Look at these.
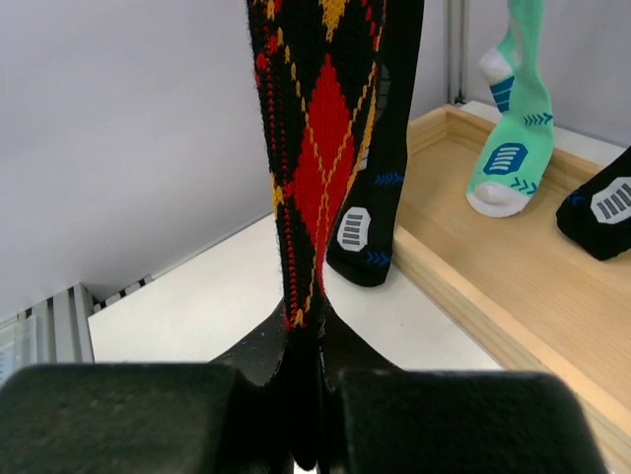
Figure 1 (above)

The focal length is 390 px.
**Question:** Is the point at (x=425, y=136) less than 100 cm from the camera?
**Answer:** Yep.

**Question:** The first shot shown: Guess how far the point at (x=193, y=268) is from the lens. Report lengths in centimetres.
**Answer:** 52.6 cm.

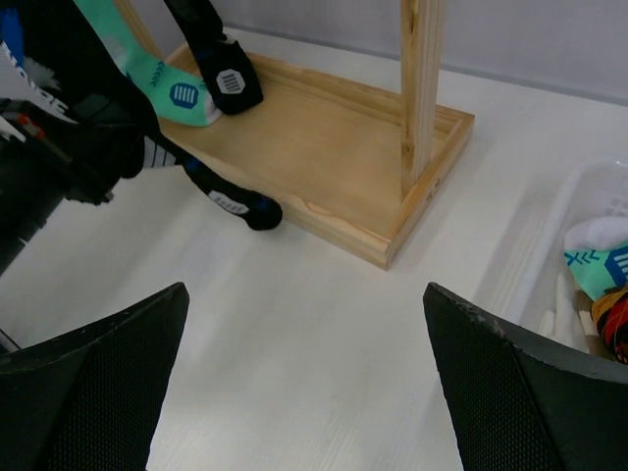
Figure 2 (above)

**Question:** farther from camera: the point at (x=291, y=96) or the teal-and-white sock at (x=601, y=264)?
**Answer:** The point at (x=291, y=96).

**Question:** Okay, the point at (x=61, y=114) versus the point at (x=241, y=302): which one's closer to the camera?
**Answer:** The point at (x=61, y=114).

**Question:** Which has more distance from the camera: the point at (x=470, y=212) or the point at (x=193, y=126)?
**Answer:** The point at (x=193, y=126).

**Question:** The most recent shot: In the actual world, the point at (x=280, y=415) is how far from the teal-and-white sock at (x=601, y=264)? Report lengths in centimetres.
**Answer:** 36.8 cm.

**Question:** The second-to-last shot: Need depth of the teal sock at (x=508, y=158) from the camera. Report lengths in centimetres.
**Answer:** 45.1 cm.

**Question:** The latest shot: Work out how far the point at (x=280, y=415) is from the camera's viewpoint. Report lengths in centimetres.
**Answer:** 41.1 cm.

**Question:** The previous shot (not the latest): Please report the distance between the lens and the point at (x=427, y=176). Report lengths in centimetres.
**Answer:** 54.8 cm.

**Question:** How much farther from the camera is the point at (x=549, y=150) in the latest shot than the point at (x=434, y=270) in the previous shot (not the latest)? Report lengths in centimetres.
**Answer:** 14.8 cm.

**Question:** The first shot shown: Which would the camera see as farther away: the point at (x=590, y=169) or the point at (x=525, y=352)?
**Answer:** The point at (x=590, y=169).

